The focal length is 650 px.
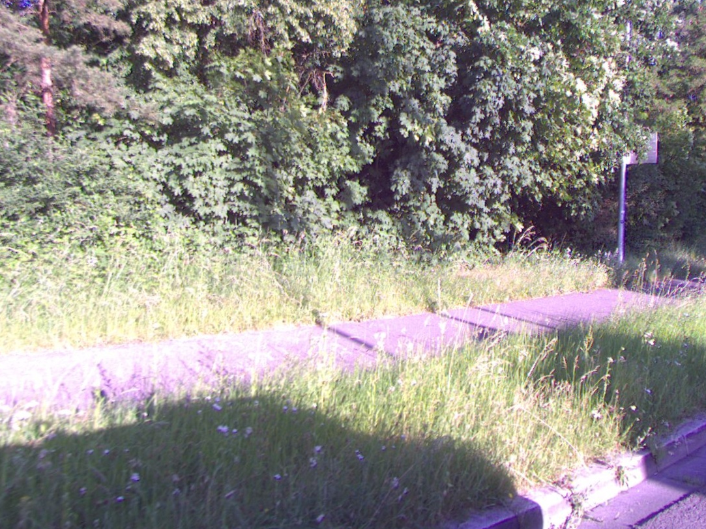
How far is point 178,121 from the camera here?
10834mm

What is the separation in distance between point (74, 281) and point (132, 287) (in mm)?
667

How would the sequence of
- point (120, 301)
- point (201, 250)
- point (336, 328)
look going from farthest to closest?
1. point (201, 250)
2. point (336, 328)
3. point (120, 301)

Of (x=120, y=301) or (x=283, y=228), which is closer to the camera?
(x=120, y=301)

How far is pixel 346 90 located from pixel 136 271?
575 cm

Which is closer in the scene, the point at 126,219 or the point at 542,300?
the point at 126,219

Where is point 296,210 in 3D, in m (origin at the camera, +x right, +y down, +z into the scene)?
(-0.99, -0.92, 11.27)

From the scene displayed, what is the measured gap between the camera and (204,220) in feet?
34.9

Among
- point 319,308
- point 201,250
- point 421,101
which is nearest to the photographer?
point 319,308

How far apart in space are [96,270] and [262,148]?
356cm

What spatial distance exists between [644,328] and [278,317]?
14.1 ft

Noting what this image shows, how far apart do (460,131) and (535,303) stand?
451cm

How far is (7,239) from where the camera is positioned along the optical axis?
809 cm

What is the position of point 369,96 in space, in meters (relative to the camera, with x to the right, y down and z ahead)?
(0.32, -3.12, 12.29)

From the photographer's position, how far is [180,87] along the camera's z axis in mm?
12171

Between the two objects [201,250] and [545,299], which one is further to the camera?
[545,299]

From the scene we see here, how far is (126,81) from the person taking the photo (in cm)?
1180

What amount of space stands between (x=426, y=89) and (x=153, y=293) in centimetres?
711

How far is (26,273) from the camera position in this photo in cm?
744

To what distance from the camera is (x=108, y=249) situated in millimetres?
8362

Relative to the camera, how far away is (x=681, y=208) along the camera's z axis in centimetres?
1933

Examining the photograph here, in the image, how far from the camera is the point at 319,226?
11.3m

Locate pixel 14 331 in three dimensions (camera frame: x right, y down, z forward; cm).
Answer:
(-345, 65, 658)
